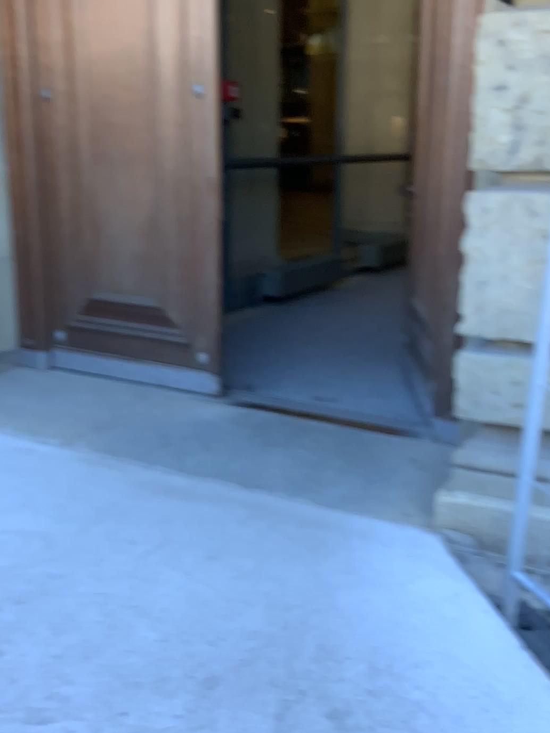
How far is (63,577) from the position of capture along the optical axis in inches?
103

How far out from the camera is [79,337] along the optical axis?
464cm

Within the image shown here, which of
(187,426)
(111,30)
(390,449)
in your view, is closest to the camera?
(390,449)

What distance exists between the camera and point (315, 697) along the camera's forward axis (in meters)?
2.12

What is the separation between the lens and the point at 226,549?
2794 mm

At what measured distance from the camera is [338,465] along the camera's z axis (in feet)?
11.2

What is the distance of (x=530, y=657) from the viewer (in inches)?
95.7

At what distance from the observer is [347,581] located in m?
2.60

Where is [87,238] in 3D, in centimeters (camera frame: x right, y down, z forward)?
(-98, -67, 447)

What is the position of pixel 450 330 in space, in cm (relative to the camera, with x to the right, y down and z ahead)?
(67, -14, 329)

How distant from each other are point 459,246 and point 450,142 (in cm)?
53

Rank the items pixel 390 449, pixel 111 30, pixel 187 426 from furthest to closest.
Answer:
pixel 111 30 > pixel 187 426 > pixel 390 449

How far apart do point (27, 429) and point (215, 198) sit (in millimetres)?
1399

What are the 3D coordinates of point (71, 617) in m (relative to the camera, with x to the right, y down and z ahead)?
(-0.58, 0.71, 2.43)

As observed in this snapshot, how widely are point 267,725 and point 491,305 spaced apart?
55.3 inches

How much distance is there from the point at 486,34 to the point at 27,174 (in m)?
2.82

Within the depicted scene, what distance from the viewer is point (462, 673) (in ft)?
7.23

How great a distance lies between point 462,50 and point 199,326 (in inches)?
71.5

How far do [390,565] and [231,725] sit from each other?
835 millimetres

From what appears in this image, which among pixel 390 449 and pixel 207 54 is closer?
pixel 390 449

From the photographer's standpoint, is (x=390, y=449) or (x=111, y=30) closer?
(x=390, y=449)

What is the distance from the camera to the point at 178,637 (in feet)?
7.69
